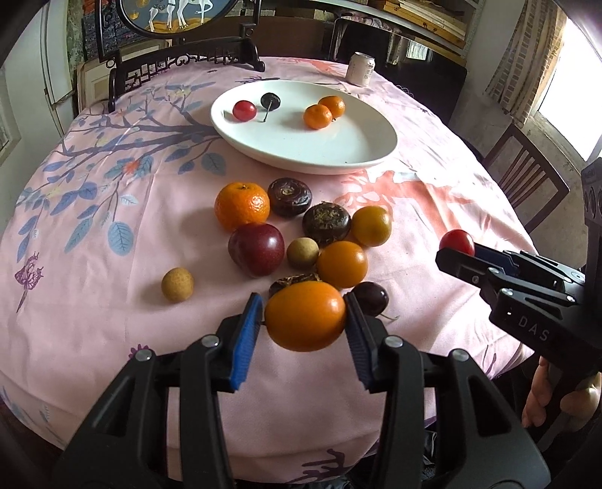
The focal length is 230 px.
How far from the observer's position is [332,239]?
186 mm

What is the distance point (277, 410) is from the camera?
113 millimetres

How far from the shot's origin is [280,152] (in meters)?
0.252

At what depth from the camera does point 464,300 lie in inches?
6.97

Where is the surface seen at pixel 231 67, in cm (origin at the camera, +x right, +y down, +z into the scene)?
(-18.0, -44.1, 45.7)

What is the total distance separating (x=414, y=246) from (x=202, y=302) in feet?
0.653

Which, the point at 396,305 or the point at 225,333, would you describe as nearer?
the point at 225,333

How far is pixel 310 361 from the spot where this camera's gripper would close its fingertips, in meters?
0.047

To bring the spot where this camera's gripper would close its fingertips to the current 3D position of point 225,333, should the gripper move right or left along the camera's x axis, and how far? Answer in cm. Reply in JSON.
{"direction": "left", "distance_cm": 2.9}

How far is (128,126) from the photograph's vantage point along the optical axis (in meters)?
0.271

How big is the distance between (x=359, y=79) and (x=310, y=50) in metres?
0.750

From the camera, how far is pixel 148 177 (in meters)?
0.209

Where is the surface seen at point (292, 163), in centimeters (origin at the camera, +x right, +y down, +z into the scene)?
(-0.8, -6.9, 20.7)

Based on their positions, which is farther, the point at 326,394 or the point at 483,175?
the point at 483,175

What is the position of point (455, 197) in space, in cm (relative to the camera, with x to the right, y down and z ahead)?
(21.5, -5.8, 26.8)

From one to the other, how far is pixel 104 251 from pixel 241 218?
0.448 ft

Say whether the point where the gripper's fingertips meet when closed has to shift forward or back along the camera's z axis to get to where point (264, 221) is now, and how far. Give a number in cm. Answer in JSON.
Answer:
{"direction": "forward", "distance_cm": 5.4}

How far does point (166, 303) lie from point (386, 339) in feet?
0.488

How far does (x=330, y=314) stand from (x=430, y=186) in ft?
0.837

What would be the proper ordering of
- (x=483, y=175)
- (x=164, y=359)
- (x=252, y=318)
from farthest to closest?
(x=483, y=175) > (x=252, y=318) > (x=164, y=359)

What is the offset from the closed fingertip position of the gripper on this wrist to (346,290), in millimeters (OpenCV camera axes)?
(34, 4, 38)

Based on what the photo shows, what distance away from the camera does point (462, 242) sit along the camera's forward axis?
141 millimetres

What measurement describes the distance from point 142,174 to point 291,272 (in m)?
0.202

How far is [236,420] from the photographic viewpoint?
0.343 ft

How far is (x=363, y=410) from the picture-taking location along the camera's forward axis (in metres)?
0.117

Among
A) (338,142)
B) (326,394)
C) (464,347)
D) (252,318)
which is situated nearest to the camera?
(252,318)

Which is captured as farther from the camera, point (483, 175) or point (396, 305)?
point (483, 175)
